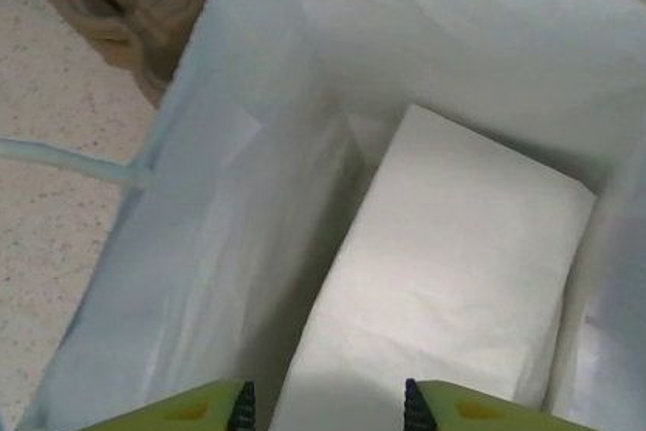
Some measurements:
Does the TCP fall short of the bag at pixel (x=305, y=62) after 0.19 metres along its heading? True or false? false
